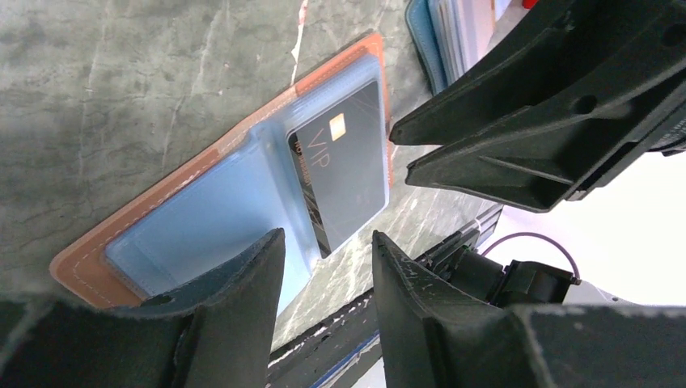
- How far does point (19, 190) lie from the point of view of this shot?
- Looks like 8.7 cm.
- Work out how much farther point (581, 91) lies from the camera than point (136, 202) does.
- 3.3 cm more distance.
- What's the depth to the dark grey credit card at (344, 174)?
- The camera is 16.9 cm from the dark grey credit card at (344, 174).
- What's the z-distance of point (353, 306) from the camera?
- It's about 28.8 cm away.
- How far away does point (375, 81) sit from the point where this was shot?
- Estimated at 16.5 cm.
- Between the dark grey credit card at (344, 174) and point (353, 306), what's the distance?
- My estimate is 15.7 cm.
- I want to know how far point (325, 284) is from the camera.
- Approximately 23.4 cm.
